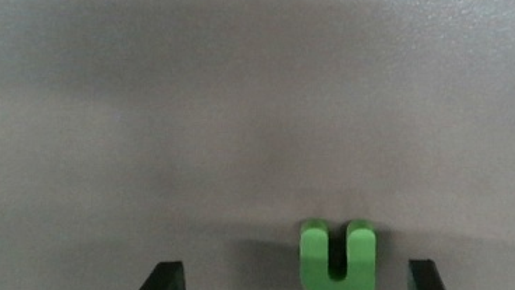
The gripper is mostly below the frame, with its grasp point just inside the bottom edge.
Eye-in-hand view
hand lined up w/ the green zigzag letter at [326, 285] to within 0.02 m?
yes
